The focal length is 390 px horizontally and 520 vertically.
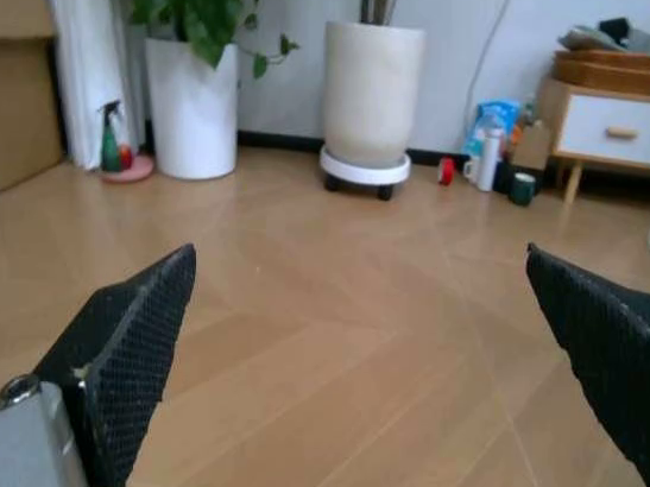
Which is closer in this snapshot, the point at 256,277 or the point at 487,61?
the point at 256,277

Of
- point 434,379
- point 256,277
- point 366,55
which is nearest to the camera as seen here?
point 434,379

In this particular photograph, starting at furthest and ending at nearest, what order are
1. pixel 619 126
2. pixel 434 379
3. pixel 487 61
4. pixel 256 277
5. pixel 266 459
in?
1. pixel 487 61
2. pixel 619 126
3. pixel 256 277
4. pixel 434 379
5. pixel 266 459

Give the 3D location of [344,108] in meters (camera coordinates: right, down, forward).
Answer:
(0.076, -0.401, 1.538)

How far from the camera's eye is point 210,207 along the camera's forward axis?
1452mm

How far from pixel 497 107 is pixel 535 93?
0.242 meters

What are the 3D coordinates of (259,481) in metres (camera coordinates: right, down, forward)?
(-0.108, 0.296, 0.630)

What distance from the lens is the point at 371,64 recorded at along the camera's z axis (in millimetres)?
1450

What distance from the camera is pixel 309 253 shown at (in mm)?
1238

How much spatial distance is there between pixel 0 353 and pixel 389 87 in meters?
1.315

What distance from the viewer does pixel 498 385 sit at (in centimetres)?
85.1

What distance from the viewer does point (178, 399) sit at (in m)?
0.741

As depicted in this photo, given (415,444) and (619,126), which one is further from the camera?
(619,126)

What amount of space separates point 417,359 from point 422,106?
54.42 inches

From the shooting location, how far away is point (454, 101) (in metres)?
2.007

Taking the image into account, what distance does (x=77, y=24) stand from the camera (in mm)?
1480

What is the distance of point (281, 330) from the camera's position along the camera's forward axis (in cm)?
92.9

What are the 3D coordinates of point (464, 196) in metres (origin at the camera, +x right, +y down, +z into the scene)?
(0.636, -0.161, 1.768)

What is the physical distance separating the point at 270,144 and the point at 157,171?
24.98 inches

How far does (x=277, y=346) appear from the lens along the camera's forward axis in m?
0.887

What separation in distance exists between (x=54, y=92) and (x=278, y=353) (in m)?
1.450

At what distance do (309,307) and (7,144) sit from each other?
1.269 m
